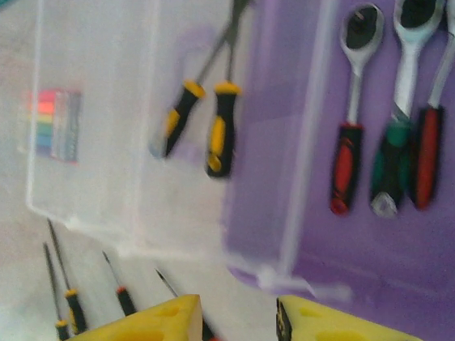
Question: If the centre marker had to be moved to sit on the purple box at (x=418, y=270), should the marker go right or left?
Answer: Right

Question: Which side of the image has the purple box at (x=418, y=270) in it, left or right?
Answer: Right

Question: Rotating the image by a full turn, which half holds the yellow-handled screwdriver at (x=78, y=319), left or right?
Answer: Left

